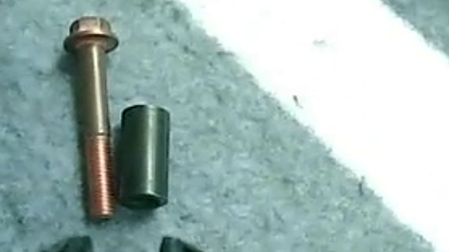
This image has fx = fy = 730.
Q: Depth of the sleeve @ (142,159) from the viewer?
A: ~253 mm
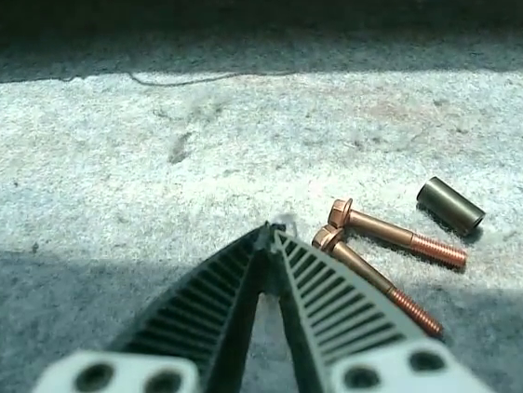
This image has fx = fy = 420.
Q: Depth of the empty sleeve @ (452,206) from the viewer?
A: ~230 mm
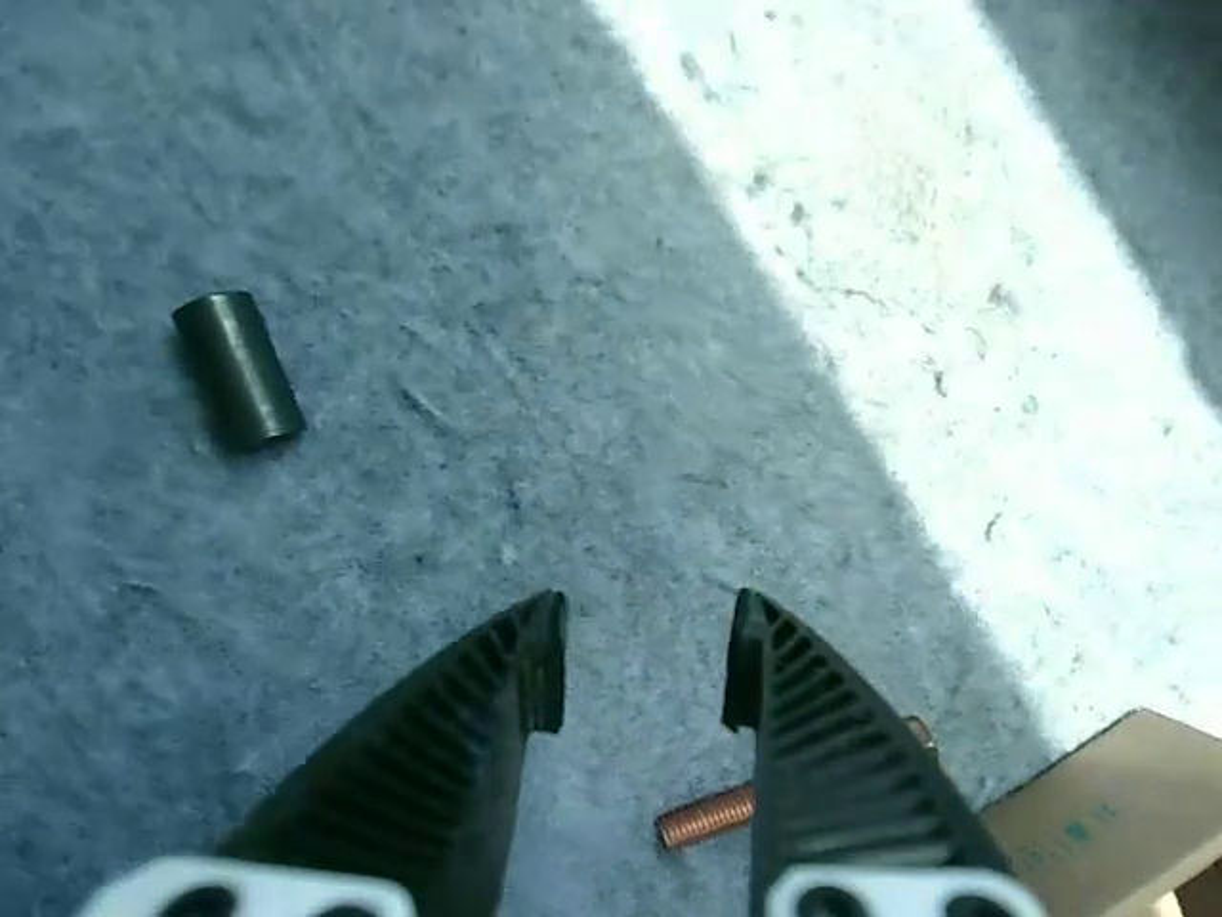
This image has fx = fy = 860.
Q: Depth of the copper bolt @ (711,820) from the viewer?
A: ~221 mm
